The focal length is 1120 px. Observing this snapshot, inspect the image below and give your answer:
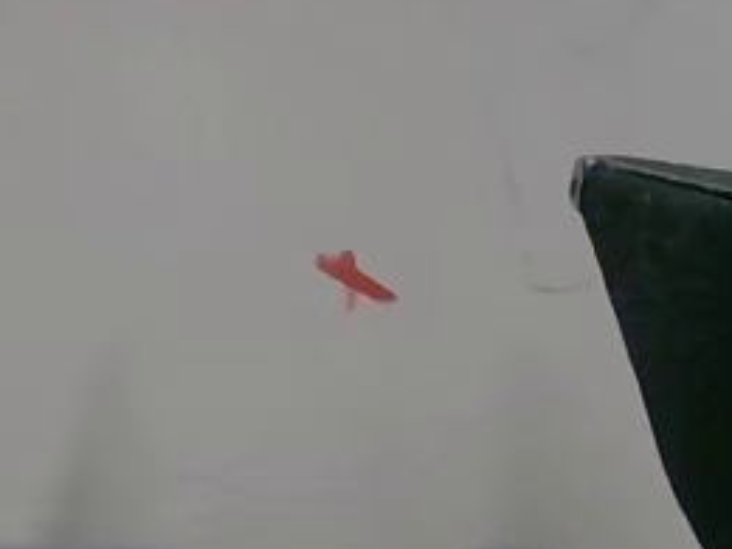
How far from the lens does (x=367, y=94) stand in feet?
0.816

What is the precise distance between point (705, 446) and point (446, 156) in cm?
16.0

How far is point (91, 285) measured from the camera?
211 mm

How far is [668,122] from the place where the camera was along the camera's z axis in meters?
0.265

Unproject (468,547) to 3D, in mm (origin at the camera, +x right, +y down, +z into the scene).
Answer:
(16, 46, 202)

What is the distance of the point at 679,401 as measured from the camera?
0.308ft

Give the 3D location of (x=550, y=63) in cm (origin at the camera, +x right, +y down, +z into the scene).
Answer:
(4.2, -5.0, 26.6)

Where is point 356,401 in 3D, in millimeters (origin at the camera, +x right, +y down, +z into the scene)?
(-2, 23, 213)

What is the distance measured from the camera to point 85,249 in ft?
0.702

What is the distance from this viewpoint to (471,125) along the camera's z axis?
0.251 m

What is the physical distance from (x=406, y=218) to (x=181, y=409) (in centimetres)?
6.3

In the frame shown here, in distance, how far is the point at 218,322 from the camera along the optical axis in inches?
8.44

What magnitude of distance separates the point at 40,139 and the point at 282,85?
0.055 m

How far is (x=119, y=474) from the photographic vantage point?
0.643 ft

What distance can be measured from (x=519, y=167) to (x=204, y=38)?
7.5cm

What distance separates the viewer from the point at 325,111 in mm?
243

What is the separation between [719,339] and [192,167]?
0.510 feet
